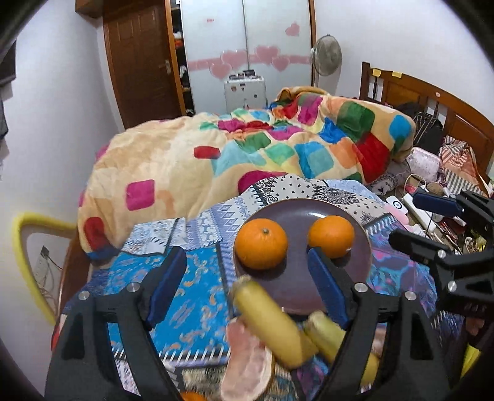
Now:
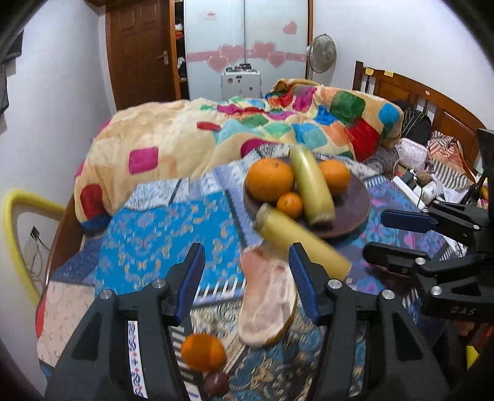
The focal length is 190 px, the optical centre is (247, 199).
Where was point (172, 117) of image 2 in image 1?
[171, 139]
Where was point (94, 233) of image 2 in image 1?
[101, 263]
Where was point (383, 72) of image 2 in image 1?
[391, 72]
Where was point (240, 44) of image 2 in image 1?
[242, 49]
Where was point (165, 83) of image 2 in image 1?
[168, 94]
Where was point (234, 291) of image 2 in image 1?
[220, 358]
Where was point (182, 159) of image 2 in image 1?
[178, 196]
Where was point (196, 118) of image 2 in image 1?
[194, 141]
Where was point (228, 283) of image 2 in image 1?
[215, 350]
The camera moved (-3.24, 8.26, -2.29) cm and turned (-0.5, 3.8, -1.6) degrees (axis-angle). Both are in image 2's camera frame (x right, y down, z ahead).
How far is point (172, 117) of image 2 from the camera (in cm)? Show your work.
Match in image 1: (171, 139)
Lens distortion: too large to triangulate
Depth by eye ≈ 66.8 cm
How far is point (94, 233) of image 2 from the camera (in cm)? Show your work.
Match in image 1: (101, 263)
Lens distortion: too large to triangulate
Depth by eye ≈ 44.2 cm
